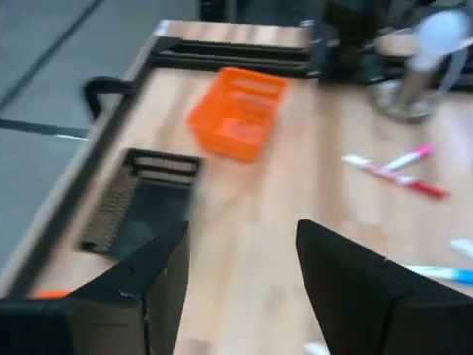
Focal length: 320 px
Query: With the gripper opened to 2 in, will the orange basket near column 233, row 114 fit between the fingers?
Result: no
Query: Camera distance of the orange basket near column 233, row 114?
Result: Close to 54.1 cm.
